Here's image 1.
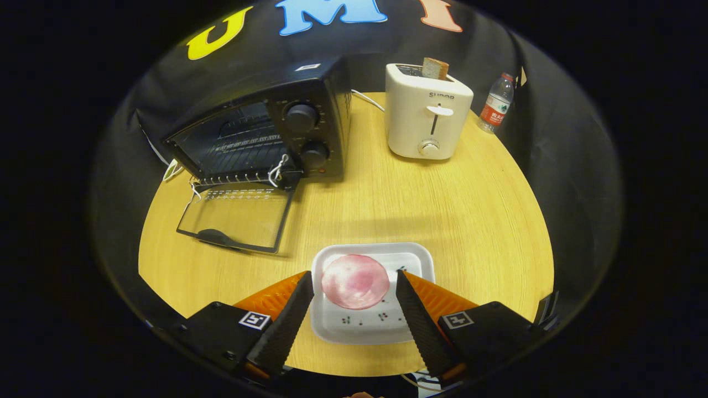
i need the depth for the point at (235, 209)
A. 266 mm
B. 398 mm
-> A.
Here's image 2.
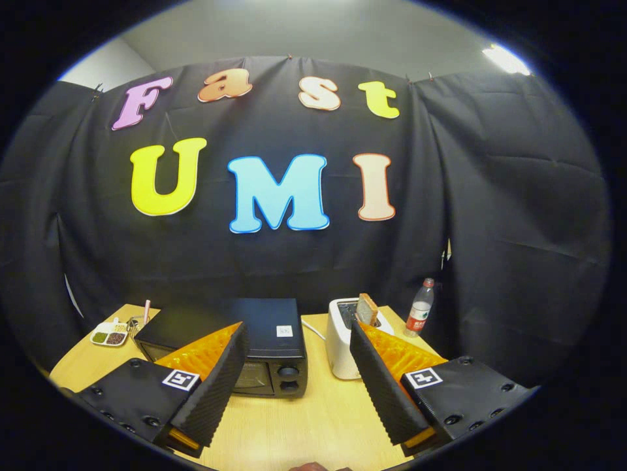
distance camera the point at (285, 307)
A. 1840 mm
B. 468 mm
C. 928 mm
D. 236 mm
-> B.
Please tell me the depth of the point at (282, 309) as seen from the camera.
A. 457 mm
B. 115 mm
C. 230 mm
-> A.
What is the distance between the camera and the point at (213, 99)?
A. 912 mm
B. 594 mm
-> B.
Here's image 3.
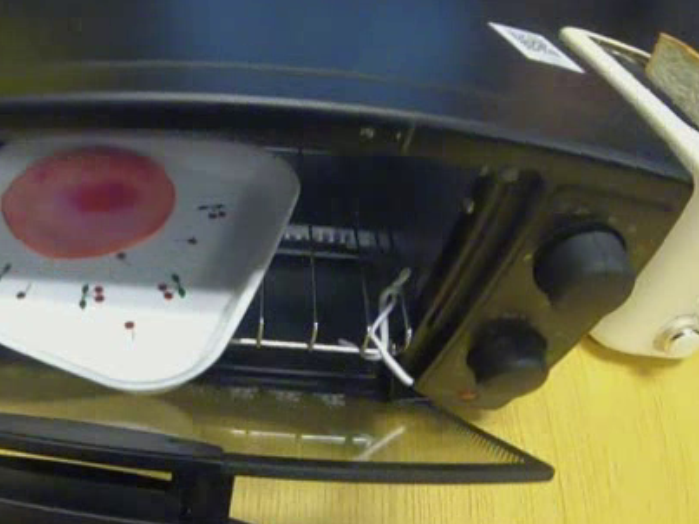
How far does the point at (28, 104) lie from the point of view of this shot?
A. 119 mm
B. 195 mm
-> A.
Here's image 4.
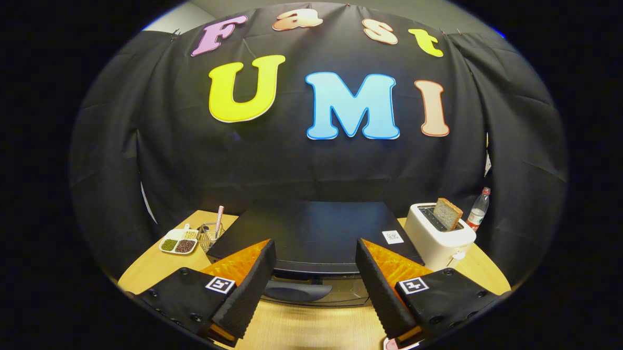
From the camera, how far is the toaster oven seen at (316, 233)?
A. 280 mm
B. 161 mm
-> A.
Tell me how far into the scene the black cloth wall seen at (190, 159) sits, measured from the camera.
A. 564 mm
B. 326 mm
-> A.
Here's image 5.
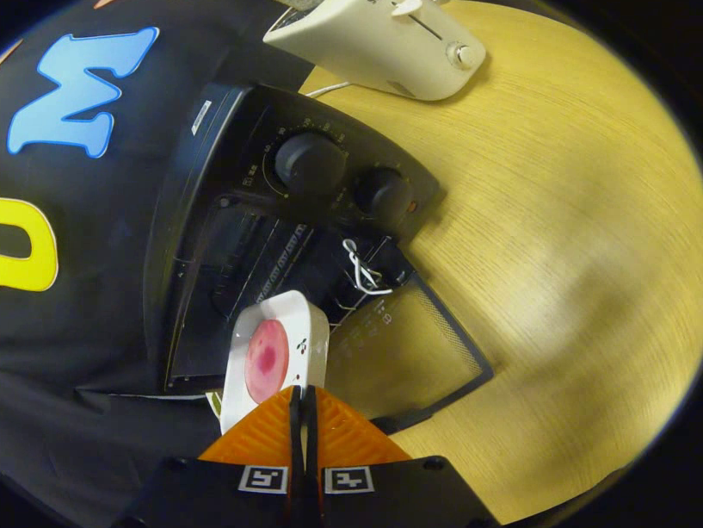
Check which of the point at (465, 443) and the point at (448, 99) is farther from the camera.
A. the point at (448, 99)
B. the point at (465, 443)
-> A.
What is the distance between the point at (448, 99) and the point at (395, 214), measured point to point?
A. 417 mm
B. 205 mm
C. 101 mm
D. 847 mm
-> B.
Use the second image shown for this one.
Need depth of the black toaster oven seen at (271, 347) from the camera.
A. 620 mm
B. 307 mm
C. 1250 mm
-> B.
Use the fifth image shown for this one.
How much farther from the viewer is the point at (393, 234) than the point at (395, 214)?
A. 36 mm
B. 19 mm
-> A.
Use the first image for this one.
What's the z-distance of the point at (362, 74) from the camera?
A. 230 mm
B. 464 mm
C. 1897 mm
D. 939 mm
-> B.
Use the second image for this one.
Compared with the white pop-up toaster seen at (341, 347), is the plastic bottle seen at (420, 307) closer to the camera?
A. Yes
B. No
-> B.
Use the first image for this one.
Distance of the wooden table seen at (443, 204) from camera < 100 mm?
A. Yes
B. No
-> B.
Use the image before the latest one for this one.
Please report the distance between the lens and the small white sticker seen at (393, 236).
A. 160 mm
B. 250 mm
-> B.
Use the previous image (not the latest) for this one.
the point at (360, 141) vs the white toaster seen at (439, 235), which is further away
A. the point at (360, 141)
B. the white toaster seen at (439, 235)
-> A.
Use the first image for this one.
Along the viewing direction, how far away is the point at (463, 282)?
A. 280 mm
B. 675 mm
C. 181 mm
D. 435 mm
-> C.
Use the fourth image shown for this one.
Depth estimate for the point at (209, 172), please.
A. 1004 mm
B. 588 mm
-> B.
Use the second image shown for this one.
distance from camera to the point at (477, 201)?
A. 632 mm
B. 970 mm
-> A.
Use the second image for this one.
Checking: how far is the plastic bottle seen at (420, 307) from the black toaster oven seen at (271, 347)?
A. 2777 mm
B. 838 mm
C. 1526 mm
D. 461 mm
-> D.
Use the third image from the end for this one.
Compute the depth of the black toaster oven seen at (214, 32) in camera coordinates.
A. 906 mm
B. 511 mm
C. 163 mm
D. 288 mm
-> C.
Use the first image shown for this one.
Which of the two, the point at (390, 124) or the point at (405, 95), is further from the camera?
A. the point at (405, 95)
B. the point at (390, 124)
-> B.
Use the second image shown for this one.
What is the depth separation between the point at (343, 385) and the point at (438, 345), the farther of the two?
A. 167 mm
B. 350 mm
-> B.
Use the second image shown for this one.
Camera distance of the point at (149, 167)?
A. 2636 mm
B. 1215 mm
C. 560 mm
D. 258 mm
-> C.
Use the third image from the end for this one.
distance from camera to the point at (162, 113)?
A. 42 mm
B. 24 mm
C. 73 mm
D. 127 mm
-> D.
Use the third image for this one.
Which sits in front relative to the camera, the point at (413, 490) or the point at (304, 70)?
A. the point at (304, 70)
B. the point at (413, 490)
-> A.
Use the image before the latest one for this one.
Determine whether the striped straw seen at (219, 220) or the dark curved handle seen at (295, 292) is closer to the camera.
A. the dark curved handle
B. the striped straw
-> A.
